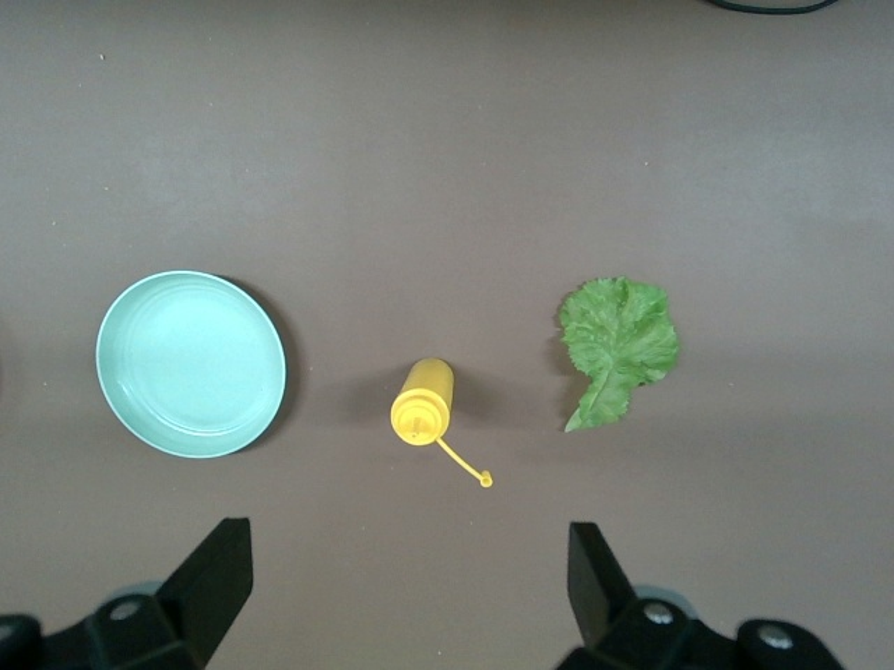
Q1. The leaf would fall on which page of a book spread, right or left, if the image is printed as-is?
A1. Right.

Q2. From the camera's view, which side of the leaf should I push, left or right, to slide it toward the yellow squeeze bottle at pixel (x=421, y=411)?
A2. Right.

